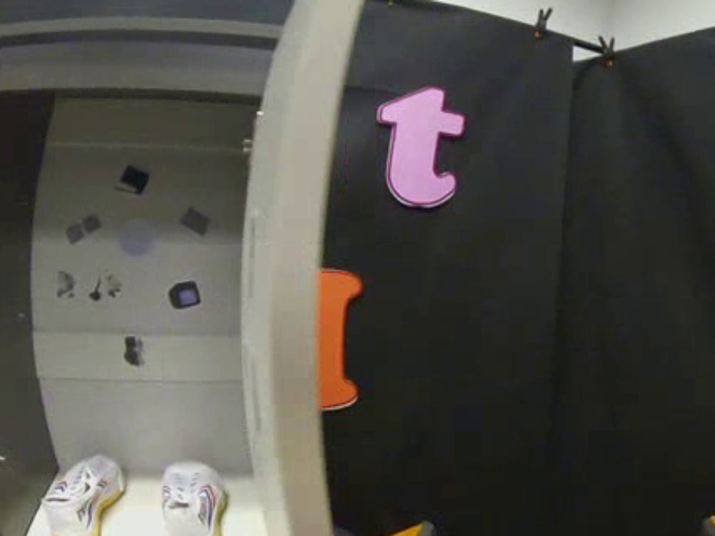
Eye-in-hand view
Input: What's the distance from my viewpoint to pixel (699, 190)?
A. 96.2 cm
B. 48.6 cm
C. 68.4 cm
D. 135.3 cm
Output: A. 96.2 cm
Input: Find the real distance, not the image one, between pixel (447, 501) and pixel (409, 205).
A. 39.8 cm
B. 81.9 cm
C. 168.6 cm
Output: B. 81.9 cm
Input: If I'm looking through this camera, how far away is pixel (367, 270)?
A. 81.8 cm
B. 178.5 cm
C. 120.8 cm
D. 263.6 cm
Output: C. 120.8 cm
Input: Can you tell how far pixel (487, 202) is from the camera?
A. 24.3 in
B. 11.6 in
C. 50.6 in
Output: C. 50.6 in
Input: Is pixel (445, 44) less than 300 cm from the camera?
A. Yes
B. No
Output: A. Yes
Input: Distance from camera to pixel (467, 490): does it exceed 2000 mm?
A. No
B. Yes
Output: A. No
